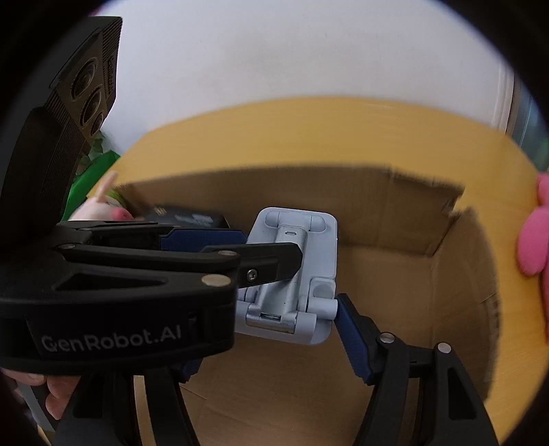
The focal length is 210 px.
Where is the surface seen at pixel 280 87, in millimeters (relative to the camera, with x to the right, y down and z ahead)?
(12, -439, 505)

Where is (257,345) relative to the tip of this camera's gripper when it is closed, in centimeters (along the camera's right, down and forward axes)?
(-1.6, 5.0, 2.3)

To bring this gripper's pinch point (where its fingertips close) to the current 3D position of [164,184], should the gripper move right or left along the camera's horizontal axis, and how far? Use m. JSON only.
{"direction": "left", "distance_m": 0.126}

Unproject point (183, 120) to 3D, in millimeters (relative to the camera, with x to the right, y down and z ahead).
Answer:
(-343, -428, 634)

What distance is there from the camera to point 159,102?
0.588 m

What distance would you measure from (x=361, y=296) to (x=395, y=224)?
7.1 cm

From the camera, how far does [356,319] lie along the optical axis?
0.085 m

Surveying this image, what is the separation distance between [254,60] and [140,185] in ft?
1.663

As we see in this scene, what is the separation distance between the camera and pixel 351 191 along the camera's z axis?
163 mm

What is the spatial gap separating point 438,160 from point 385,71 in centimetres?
34.6

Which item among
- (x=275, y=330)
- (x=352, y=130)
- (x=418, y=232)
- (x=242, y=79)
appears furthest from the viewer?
(x=242, y=79)

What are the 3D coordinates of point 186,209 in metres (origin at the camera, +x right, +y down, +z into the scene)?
(-0.098, -0.030, 0.214)

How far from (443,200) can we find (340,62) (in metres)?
0.516

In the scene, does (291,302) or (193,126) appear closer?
(291,302)

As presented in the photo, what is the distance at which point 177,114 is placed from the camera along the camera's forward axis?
0.632 m

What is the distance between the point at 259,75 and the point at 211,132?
242mm

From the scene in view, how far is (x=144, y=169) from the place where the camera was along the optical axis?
1.409ft

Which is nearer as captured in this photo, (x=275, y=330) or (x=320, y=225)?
(x=275, y=330)

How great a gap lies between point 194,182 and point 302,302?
0.157 meters

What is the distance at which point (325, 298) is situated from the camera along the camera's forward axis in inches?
4.24

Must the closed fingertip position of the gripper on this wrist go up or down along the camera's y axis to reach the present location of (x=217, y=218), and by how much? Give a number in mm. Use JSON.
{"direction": "up", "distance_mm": 54}

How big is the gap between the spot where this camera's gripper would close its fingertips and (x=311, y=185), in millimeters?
92

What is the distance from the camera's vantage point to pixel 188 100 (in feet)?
1.900

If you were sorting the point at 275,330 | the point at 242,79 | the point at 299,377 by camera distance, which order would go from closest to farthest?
the point at 275,330 → the point at 299,377 → the point at 242,79

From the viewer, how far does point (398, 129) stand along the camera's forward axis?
32.3 centimetres

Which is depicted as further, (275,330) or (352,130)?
(352,130)

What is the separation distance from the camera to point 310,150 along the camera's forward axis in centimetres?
31.5
